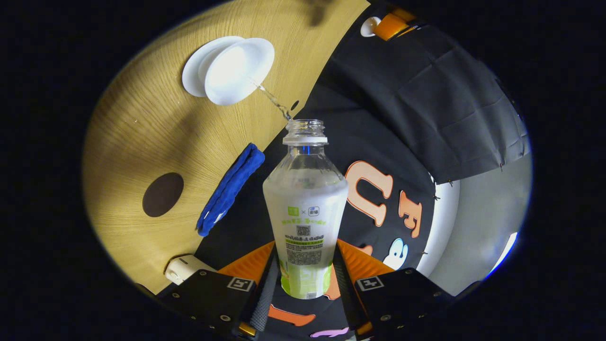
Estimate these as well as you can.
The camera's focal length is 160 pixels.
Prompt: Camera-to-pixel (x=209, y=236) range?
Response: ~47.6 cm.

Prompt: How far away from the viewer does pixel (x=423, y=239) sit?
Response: ~80.9 cm.

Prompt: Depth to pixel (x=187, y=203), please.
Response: ~26.7 cm.

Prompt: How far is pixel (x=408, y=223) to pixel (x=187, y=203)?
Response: ~111.5 cm.

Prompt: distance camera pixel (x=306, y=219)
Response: ~8.7 cm.

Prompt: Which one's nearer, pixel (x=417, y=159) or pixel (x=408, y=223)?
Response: Pixel (x=408, y=223).

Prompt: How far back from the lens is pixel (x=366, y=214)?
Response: ~66.0 cm.

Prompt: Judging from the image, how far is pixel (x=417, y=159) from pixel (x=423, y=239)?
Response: ~74.0 cm.

